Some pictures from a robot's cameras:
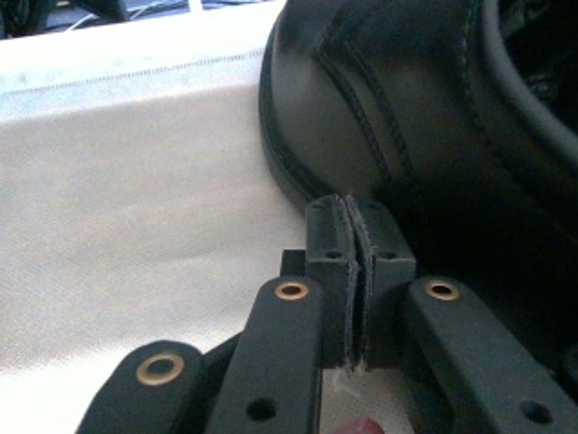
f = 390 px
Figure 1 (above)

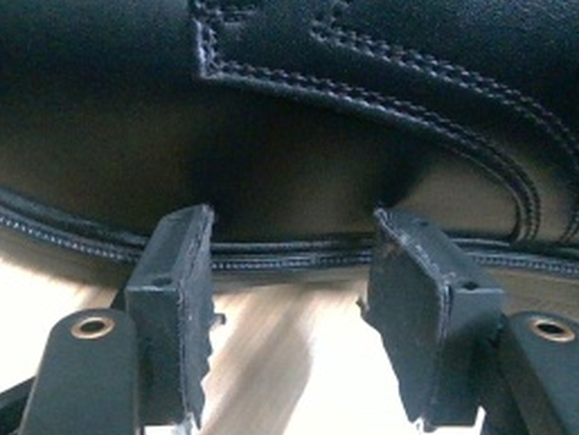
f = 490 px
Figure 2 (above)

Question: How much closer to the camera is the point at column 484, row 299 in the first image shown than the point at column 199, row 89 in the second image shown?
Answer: 0.022 m

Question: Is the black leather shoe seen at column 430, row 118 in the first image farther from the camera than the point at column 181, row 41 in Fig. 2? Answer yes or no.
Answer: no

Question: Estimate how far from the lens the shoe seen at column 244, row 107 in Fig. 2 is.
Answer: approx. 0.107 m

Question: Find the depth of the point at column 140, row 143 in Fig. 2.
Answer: approx. 0.113 m

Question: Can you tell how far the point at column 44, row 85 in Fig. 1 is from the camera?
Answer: approx. 0.224 m

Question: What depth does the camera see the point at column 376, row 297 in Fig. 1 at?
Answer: approx. 0.078 m

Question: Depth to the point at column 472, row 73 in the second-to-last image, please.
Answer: approx. 0.067 m

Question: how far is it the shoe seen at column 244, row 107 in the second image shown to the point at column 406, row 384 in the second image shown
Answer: approx. 0.065 m

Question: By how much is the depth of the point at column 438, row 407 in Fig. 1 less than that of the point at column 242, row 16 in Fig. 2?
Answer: 0.035 m

